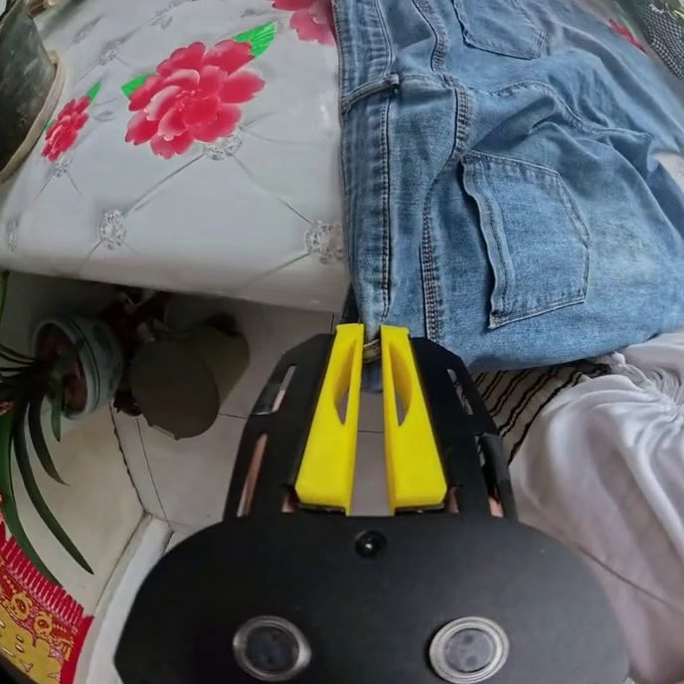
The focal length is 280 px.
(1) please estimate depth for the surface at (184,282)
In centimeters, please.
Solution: Depth: 23 cm.
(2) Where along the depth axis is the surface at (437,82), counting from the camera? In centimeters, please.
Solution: Roughly 14 cm.
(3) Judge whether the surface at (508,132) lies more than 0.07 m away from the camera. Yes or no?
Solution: yes
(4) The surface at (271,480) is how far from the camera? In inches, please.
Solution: The depth is 3 in.
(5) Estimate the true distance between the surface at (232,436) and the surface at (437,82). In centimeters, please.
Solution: That's roughly 133 cm.
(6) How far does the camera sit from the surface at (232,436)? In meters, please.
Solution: 1.18 m.
